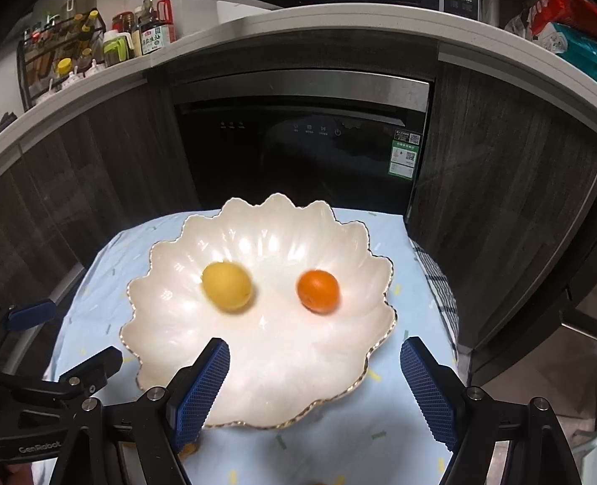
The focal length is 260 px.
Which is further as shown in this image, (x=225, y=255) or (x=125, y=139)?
(x=125, y=139)

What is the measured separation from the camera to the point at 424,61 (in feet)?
0.892

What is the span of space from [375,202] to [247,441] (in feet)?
1.433

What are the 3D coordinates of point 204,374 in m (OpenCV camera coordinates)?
(-0.035, 0.047, 0.081)

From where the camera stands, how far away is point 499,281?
418mm

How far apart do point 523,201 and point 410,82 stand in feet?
0.862

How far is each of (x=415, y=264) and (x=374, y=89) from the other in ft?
0.892

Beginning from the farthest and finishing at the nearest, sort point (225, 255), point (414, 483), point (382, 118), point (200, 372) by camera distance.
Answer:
point (382, 118), point (225, 255), point (414, 483), point (200, 372)

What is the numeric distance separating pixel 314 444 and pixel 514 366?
0.504 metres

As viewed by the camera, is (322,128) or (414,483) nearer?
(414,483)

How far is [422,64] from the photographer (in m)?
0.278

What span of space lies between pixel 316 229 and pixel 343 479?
0.280m

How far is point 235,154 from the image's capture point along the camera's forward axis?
57.1cm

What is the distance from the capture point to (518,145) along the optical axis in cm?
26.5

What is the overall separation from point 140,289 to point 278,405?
0.199 m

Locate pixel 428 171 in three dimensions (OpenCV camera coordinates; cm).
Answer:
(21.3, -12.3, 38.3)

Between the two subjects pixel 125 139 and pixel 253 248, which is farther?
pixel 125 139

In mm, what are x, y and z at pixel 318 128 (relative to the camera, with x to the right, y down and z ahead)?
(33, -206, 437)

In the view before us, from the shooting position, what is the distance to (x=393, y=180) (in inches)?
16.87

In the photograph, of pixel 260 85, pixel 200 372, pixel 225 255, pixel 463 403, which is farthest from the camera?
pixel 260 85

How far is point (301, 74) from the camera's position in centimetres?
37.6

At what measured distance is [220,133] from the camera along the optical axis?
1.800 ft

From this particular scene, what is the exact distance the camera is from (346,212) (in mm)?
412
